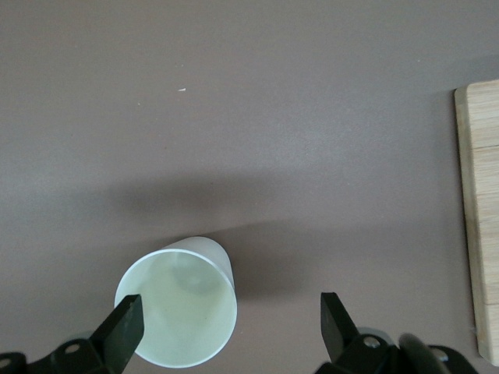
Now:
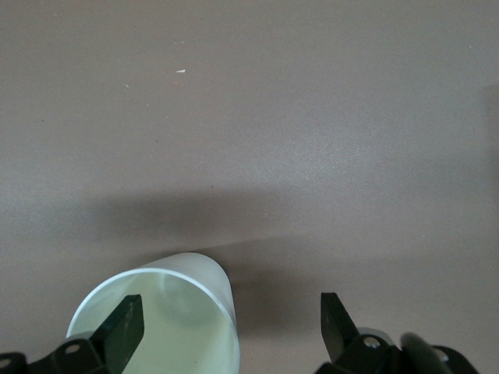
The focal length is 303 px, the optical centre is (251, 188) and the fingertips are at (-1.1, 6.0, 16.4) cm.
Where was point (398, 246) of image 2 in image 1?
[363, 225]
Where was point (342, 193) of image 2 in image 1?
[317, 185]
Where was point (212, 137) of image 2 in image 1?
[210, 143]
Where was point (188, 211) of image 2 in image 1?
[193, 203]
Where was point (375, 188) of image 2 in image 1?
[343, 179]
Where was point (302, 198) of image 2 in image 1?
[284, 189]
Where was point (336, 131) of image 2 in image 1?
[310, 134]
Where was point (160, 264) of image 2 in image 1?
[173, 246]
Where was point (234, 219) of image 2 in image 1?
[231, 208]
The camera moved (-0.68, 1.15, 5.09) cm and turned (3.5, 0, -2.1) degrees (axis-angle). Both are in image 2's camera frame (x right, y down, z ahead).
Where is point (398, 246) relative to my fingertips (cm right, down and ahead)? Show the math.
Same point in image 1: (363, 225)
Lens distortion: small
Without the rotation = (363, 225) rotated by (-3.5, 0, 2.1) degrees = (362, 248)
Disparity in x = 362 - 398 = -36 px
Pixels from centre = 362 - 251 = 111 px
Depth = (focal length * move right - pixels from centre * move ahead) / disparity = (303 * (-0.68) - 111 * 5.09) / (-36) = (-206.04 - 564.99) / (-36) = -771.03 / (-36) = 21.4 cm
Right of the camera ~ 10.5 cm
Down from the camera ~ 4.2 cm
Offset = (right, down, depth) - fingertips = (10.5, 4.2, 21.4) - (-1.1, 6.0, 16.4) = (11.6, -1.8, 5.0) cm
Would closing now pinch that exact spot? no
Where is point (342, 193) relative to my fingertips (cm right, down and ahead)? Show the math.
Same point in image 1: (317, 185)
Lens distortion: small
Without the rotation = (317, 185) rotated by (-3.5, 0, 2.1) degrees = (317, 206)
Disparity in x = 317 - 342 = -25 px
Pixels from centre = 317 - 251 = 66 px
Depth = (focal length * move right - pixels from centre * move ahead) / disparity = (303 * (-0.68) - 66 * 5.09) / (-25) = (-206.04 - 335.94) / (-25) = -541.98 / (-25) = 21.7 cm
Right of the camera = (x - centre x) * depth / focal length = (342 - 251) * 21.7 / 303 = 6.5 cm
Down from the camera = (y - centre y) * depth / focal length = (193 - 188) * 21.7 / 303 = 0.4 cm
Offset = (right, down, depth) - fingertips = (6.5, 0.4, 21.7) - (-1.1, 6.0, 16.4) = (7.6, -5.6, 5.3) cm
Would closing now pinch that exact spot? no
